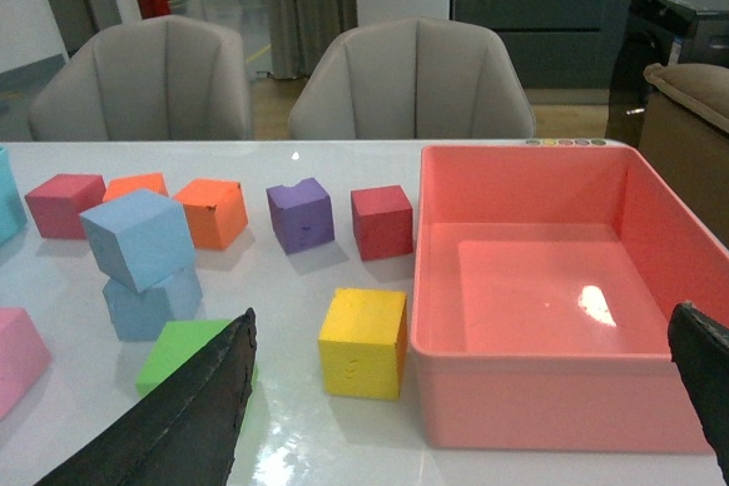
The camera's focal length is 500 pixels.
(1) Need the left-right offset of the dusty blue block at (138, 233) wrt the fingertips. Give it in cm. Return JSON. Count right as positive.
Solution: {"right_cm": -22.5}
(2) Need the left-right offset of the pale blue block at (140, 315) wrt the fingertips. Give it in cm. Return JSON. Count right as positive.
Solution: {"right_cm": -24.3}
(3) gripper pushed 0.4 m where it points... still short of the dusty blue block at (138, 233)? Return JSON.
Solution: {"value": false}
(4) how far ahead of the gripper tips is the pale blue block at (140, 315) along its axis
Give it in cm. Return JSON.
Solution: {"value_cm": 26.1}
